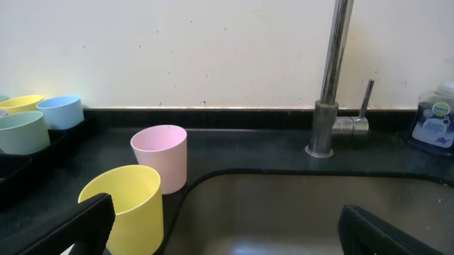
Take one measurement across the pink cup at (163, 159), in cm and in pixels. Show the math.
Actual size: about 6.7 cm
Edge pixels: (137, 159), (186, 159)
Apparent size = 186 - 137 = 49 px
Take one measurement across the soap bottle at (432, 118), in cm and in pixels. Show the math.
Actual size: about 11.1 cm
Edge pixels: (432, 91), (432, 152)
Apparent size = 152 - 91 = 61 px
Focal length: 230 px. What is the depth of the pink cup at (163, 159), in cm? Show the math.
Depth = focal length * actual size / apparent size = 230 * 6.7 / 49 = 31.4 cm
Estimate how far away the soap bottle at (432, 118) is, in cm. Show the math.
Depth = focal length * actual size / apparent size = 230 * 11.1 / 61 = 41.9 cm
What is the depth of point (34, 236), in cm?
6.5
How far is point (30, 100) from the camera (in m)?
0.505
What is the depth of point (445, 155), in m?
0.397
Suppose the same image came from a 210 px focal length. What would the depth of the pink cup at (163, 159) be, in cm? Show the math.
Depth = focal length * actual size / apparent size = 210 * 6.7 / 49 = 28.7 cm
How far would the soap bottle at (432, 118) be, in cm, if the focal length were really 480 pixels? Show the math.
Depth = focal length * actual size / apparent size = 480 * 11.1 / 61 = 87.3 cm
